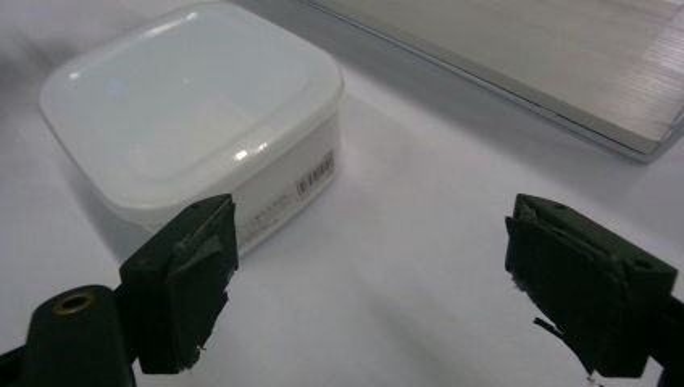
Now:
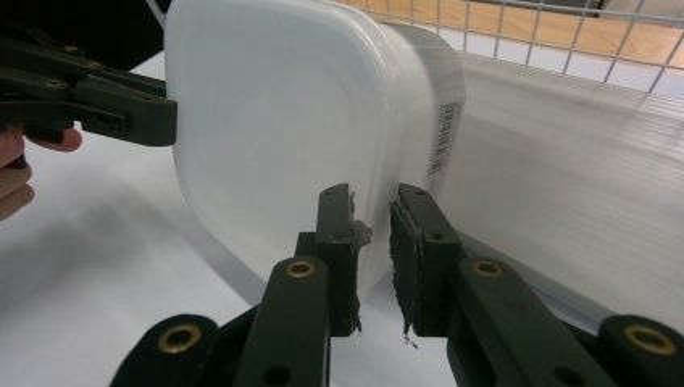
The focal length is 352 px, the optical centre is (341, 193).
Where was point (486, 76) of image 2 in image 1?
out of view
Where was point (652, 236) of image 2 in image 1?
[591, 64]
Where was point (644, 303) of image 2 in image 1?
[576, 97]
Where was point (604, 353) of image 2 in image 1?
on the gripper
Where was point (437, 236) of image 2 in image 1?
on the gripper
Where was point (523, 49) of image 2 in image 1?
out of view
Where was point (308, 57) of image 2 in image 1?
out of view
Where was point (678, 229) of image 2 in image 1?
[609, 62]
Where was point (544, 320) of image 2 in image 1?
on the gripper
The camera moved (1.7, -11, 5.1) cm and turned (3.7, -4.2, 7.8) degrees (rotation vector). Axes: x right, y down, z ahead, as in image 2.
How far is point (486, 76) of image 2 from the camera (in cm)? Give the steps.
In image 1: out of view, so can't triangulate
Depth ≈ 26.0 cm
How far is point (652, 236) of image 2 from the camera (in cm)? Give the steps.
In image 1: (591, 64)
Lens distortion: small
Without the rotation = (591, 64) rotated by (-3.7, 4.2, -7.8) degrees = (605, 48)
Shift in y = 48 − 236 = -188 px
Pixels from centre = 48 − 193 = -145 px
Depth = (focal length × move down − pixels from centre × move ahead) ÷ shift = (352 × (-11) − (-145) × 5.1) ÷ (-188) = (-3872 − (-739.5)) ÷ (-188) = -3132.5 ÷ (-188) = 16.7 cm
